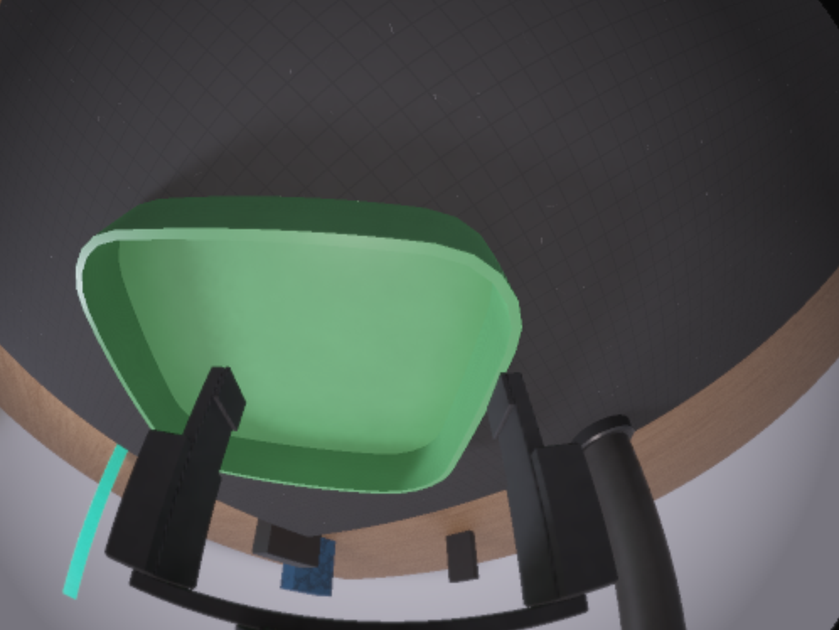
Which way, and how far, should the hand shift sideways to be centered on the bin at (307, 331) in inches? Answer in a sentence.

The sideways correction needed to align the end effector with the bin at (307, 331) is 2.1 inches to the left.

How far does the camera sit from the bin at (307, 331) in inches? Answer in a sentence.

In this image, the depth of the bin at (307, 331) is roughly 9.8 inches.

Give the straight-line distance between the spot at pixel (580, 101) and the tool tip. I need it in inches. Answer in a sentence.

Measured from the fingertips, the spot at pixel (580, 101) is 7.8 inches away.

